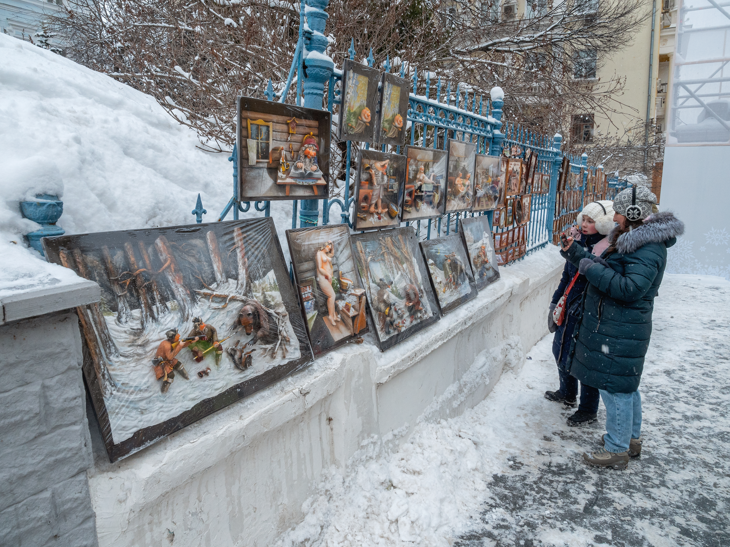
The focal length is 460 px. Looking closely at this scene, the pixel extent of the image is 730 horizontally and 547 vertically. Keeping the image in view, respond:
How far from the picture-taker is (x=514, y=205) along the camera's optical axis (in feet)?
17.8

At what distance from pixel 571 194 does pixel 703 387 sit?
449cm

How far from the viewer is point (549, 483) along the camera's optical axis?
310 cm

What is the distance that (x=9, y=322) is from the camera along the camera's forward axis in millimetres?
1230

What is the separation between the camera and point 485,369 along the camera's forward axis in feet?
13.7

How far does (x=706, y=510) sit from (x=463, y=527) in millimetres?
1586

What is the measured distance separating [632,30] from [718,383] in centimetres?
1032

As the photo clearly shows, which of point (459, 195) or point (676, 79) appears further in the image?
point (676, 79)

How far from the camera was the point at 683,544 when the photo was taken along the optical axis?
102 inches

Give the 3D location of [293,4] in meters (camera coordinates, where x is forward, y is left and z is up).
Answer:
(5.91, 0.91, 3.44)

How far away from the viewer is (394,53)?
266 inches

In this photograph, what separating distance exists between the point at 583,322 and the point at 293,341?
226 cm

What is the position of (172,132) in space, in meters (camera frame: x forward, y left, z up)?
(4.90, 2.03, 1.49)

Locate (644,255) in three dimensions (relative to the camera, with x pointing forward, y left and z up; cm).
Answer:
(295, -178, 12)

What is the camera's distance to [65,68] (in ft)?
13.8

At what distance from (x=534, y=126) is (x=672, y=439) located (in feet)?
28.0

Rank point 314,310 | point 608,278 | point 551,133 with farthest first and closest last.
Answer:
point 551,133, point 608,278, point 314,310

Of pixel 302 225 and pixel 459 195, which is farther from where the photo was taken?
pixel 459 195

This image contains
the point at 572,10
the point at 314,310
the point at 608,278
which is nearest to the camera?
the point at 314,310

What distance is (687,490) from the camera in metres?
3.06

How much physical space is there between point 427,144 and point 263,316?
5.35 metres

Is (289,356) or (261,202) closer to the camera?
(289,356)

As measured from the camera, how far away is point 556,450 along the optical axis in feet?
11.4
